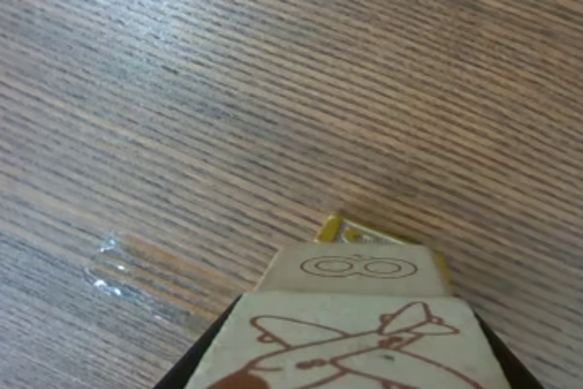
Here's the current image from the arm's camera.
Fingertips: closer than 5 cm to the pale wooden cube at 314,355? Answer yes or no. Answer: Yes.
